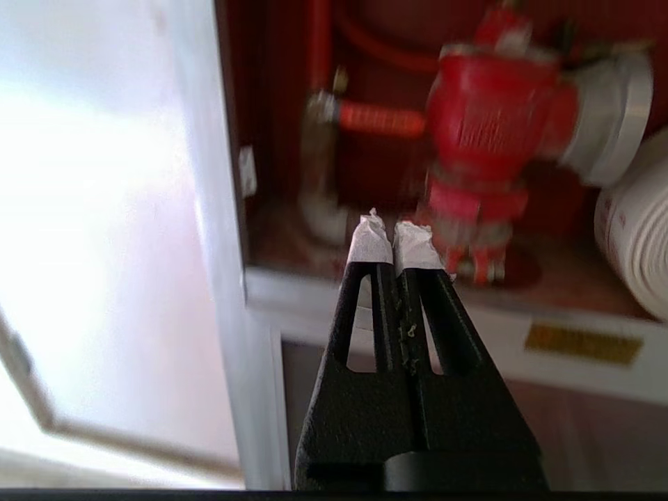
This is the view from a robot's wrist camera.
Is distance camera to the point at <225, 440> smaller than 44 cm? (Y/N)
N.
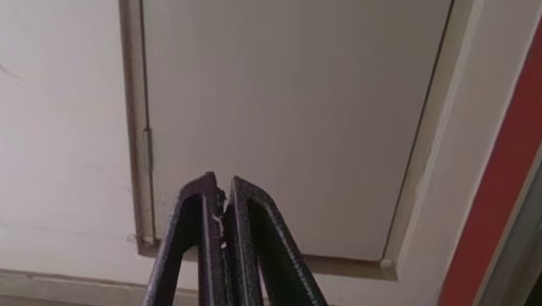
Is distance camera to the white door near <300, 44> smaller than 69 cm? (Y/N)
N.
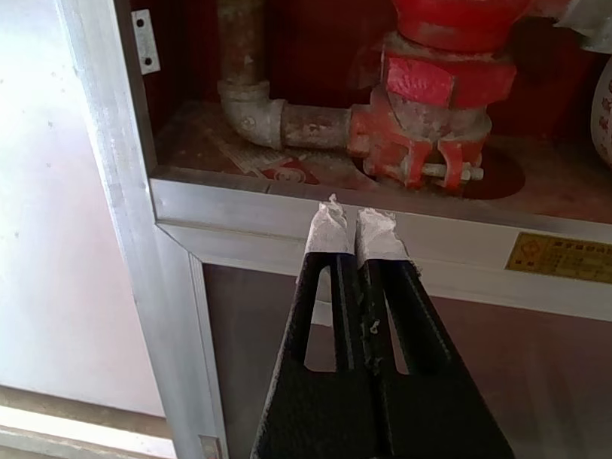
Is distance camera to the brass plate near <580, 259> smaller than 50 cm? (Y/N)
Y.
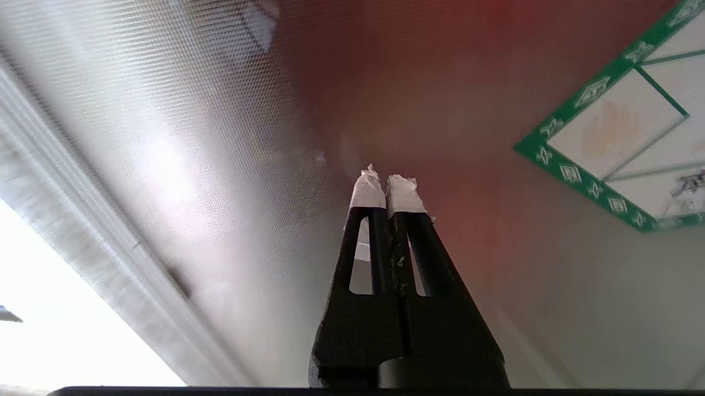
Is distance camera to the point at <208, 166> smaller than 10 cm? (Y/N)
N.
